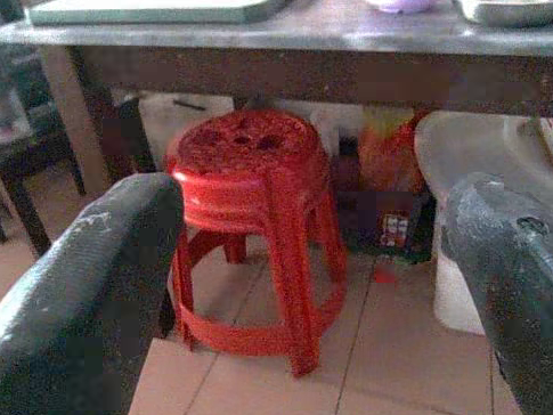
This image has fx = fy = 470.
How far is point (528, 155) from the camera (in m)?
1.017
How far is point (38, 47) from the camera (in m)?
0.658
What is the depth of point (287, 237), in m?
0.784
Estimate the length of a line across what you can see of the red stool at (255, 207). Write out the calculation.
Physical size ≈ 48.2 cm
Endpoints: (251, 110), (263, 356)
Apparent size = √((263 − 251)² + (356 − 110)²) = 246 px
